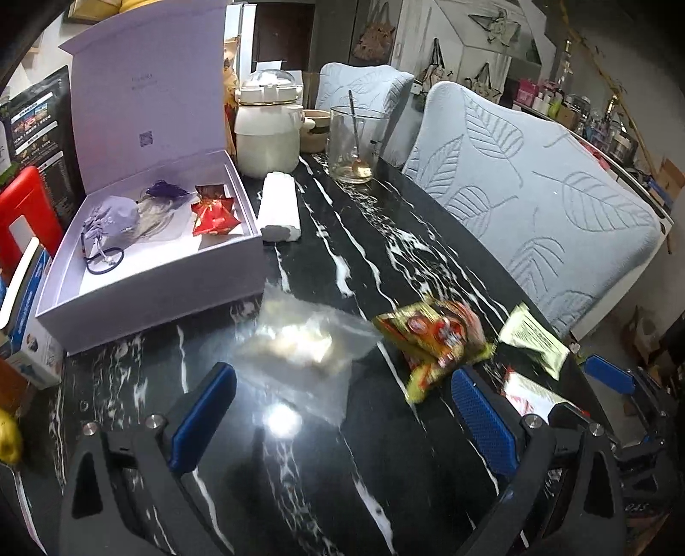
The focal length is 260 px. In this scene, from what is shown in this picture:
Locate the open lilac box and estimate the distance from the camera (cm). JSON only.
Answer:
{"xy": [144, 295], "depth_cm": 15.6}

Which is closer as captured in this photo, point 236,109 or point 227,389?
point 227,389

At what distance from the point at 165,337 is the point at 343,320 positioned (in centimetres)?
14.4

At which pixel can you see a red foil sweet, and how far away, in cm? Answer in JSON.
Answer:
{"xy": [214, 212], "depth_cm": 23.7}

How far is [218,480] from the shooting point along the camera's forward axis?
11.7 cm

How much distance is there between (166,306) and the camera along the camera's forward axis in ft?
0.567

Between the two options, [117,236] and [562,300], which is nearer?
[117,236]

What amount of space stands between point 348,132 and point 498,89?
245.2 cm

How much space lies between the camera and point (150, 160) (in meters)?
0.246

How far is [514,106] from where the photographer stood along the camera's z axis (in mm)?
1031

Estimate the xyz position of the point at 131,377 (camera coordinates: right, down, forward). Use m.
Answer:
(-0.161, 0.068, 0.146)

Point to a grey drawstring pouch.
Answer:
(111, 219)

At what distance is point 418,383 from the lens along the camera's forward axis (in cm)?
15.0

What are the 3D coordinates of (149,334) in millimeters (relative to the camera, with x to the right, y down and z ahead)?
(-159, 37, 174)

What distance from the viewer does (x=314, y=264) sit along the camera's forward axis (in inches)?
9.77

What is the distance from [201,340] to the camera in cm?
18.0

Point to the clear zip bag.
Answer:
(299, 346)

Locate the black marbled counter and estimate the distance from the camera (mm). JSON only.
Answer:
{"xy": [368, 265], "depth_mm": 256}

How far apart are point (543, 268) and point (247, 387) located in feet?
1.216

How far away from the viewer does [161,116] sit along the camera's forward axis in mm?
218

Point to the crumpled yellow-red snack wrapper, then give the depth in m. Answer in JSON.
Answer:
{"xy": [432, 338], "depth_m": 0.158}

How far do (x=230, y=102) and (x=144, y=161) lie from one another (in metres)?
0.143
